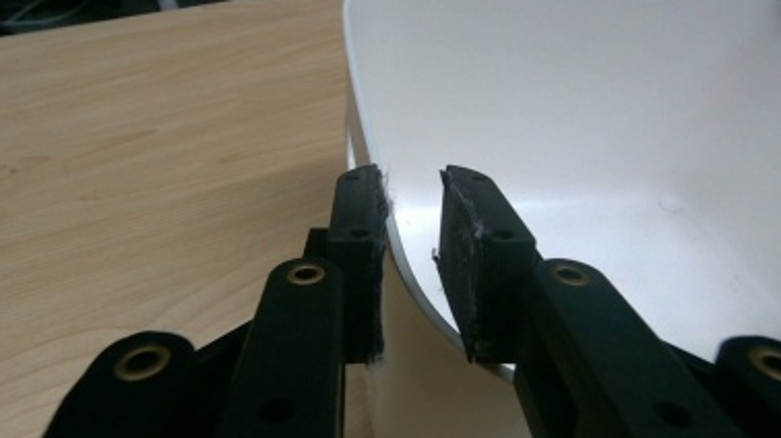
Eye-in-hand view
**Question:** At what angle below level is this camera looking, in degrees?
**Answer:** 50

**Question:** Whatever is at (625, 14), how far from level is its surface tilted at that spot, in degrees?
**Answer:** 87

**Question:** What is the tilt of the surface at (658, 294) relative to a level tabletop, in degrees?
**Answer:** 2

